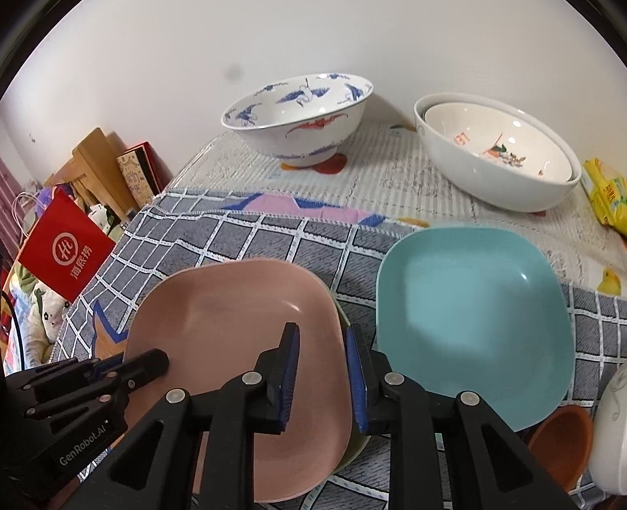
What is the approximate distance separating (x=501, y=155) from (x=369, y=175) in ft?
0.595

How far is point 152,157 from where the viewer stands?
0.563 m

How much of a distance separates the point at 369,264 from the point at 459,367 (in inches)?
3.90

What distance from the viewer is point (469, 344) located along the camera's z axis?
0.137 metres

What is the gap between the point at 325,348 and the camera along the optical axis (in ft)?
0.448

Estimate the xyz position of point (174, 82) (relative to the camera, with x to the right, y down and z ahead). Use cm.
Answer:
(-28.9, -35.8, 36.8)

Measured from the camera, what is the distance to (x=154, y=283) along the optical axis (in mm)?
202

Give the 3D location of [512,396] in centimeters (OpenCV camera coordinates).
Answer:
(13.2, 9.2, 10.7)

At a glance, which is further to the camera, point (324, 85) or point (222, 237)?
point (324, 85)

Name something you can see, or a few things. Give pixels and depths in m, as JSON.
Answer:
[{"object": "matte pink rounded-square plate", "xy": [236, 356], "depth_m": 0.151}]

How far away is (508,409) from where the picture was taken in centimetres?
10.2

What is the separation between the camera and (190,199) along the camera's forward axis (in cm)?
29.8

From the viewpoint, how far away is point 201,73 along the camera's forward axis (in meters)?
0.343

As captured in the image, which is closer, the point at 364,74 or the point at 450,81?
the point at 450,81

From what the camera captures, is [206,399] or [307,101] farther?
[307,101]

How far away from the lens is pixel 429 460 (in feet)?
0.130

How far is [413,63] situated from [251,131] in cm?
23.7

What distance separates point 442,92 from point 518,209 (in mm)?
205
